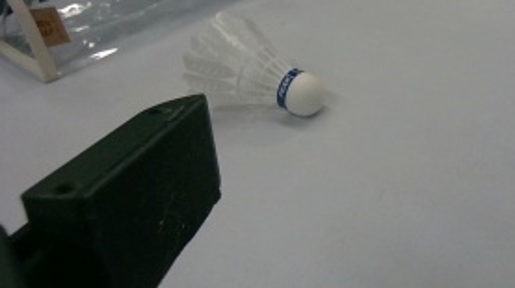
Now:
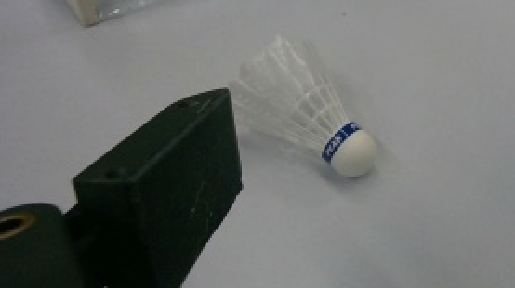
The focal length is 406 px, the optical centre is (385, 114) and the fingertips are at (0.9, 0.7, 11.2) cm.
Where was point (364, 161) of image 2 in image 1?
[314, 96]
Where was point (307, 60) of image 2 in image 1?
[250, 30]
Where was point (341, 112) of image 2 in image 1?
[286, 63]
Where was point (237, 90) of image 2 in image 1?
[190, 61]
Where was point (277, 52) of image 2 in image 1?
[220, 24]
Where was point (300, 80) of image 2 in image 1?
[246, 44]
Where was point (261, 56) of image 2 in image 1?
[206, 29]
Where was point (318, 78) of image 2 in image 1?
[261, 41]
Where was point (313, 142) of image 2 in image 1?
[269, 97]
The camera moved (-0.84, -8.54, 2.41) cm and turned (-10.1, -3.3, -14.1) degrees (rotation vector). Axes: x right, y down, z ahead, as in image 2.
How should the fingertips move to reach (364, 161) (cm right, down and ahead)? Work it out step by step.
Same point in image 1: (314, 96)
Lens distortion: small
With the camera's turn undone = (314, 96) rotated by (10.1, 3.3, 14.1) degrees = (352, 10)
Disparity in y = 10 - 161 = -151 px
Pixels from centre = 10 - 114 = -104 px
Depth = (focal length · move down - pixels from centre · move ahead) / disparity = (406 · (-8.54) - (-104) · 2.41) / (-151) = (-3467.24 - (-250.64)) / (-151) = -3216.6 / (-151) = 21.3 cm
Right of the camera = (x - centre x) · depth / focal length = (364 - 385) · 21.3 / 406 = -1.1 cm
Down from the camera = (y - centre y) · depth / focal length = (161 - 114) · 21.3 / 406 = 2.5 cm
From the fingertips = (right, down, depth) - fingertips = (-1.1, 2.5, 21.3) - (0.9, 0.7, 11.2) = (-2.0, 1.8, 10.1) cm
Would the fingertips close on that exact spot? no
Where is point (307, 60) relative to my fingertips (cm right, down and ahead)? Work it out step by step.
Same point in image 1: (250, 30)
Lens distortion: small
With the camera's turn undone = (250, 30) rotated by (10.1, 3.3, 14.1) degrees = (302, -75)
Disparity in y = -75 - 60 = -135 px
Pixels from centre = -75 - 114 = -189 px
Depth = (focal length · move down - pixels from centre · move ahead) / disparity = (406 · (-8.54) - (-189) · 2.41) / (-135) = (-3467.24 - (-455.49)) / (-135) = -3011.75 / (-135) = 22.3 cm
Right of the camera = (x - centre x) · depth / focal length = (307 - 385) · 22.3 / 406 = -4.3 cm
Down from the camera = (y - centre y) · depth / focal length = (60 - 114) · 22.3 / 406 = -3.0 cm
From the fingertips = (right, down, depth) - fingertips = (-4.3, -3.0, 22.3) - (0.9, 0.7, 11.2) = (-5.2, -3.7, 11.1) cm
Would the fingertips close on that exact spot? no
